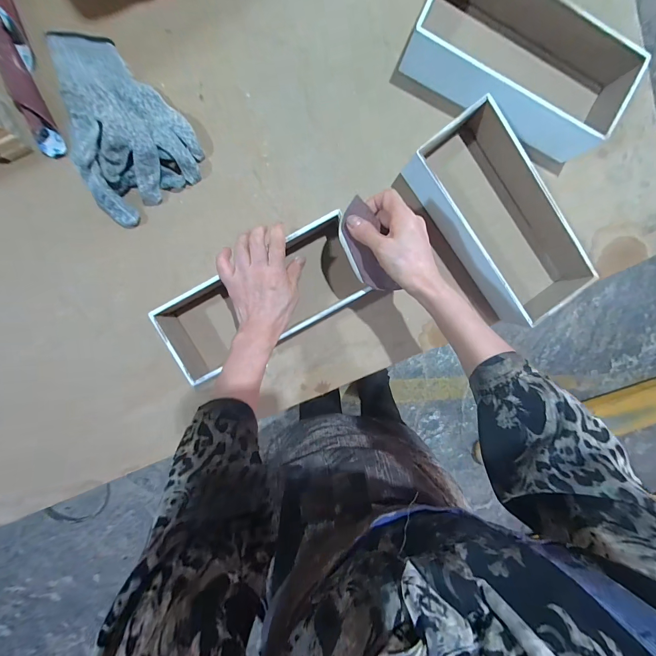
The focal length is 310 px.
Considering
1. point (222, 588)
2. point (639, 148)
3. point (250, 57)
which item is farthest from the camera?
point (639, 148)

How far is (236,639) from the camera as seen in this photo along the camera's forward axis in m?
0.18

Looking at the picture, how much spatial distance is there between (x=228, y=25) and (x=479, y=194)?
38.7cm

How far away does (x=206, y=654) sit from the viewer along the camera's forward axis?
0.17 metres

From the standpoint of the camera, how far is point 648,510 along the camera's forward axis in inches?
8.01

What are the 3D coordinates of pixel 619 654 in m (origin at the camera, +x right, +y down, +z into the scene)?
(0.144, 0.162, 0.155)

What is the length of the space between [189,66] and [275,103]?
0.373 feet

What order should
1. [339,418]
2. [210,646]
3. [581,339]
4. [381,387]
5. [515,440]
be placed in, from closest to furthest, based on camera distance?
1. [210,646]
2. [515,440]
3. [339,418]
4. [381,387]
5. [581,339]

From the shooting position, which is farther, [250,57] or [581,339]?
[581,339]

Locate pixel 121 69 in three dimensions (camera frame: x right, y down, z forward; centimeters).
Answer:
(-25.1, -31.4, 38.2)

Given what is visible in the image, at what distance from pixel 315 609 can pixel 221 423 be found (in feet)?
0.50

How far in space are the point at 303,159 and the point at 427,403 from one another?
1076 millimetres

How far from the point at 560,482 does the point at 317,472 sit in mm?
335

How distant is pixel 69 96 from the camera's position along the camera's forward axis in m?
0.34

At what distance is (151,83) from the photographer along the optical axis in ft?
1.28

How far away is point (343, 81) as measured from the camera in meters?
0.41

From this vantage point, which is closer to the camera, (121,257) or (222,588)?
(222,588)

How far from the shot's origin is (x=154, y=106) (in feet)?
1.27

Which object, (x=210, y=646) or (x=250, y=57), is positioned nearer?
(x=210, y=646)

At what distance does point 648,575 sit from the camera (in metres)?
0.17

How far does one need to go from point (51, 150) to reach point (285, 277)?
1.144 ft

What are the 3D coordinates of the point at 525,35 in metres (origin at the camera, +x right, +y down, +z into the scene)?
(0.258, -0.382, 0.409)

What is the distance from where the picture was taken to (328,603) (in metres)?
0.19
